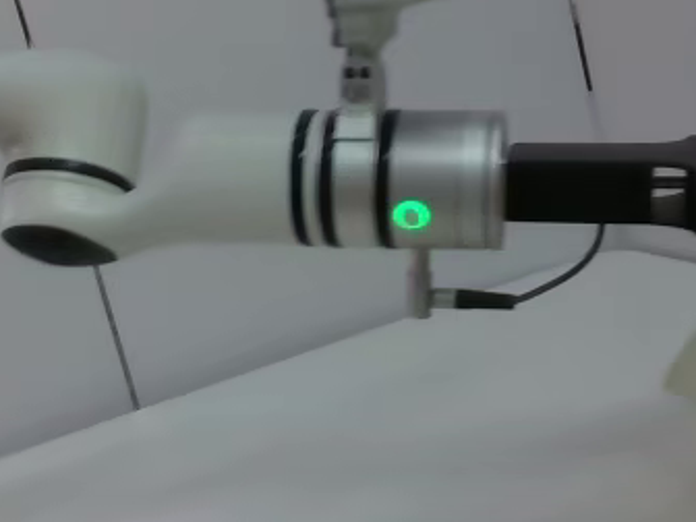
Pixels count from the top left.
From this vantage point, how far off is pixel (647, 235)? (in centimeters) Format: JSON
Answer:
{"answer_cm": 98.9}
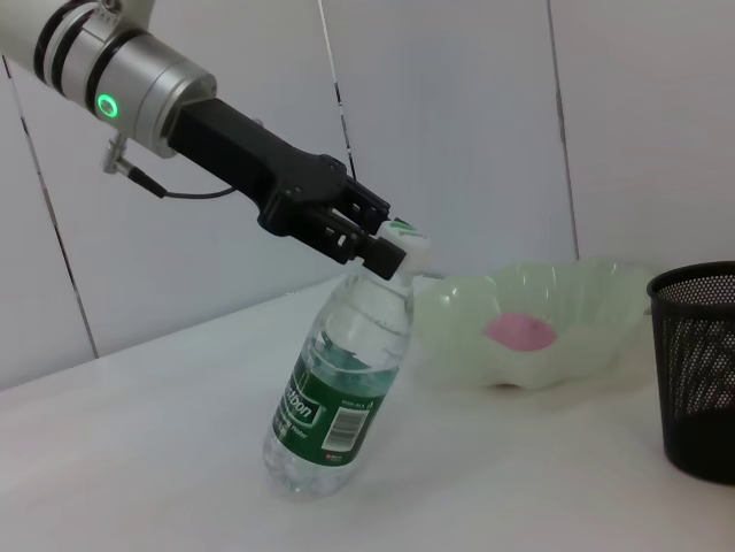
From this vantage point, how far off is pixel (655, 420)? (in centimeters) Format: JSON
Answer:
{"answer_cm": 46.6}
